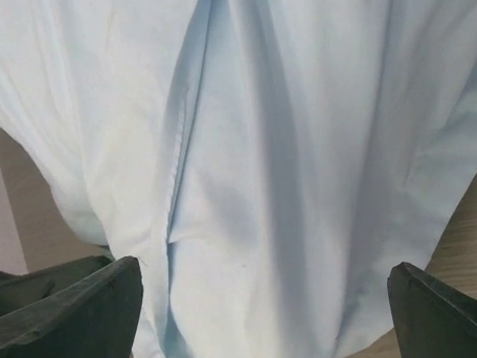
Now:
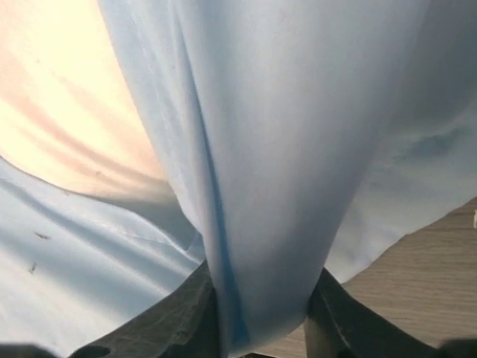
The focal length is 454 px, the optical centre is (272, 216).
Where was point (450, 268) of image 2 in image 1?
hidden
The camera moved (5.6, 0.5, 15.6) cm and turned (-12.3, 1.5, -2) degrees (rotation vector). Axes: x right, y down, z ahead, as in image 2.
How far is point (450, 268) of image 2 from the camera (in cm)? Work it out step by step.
Same point in image 1: hidden, so can't triangulate
Depth ≈ 21.2 cm
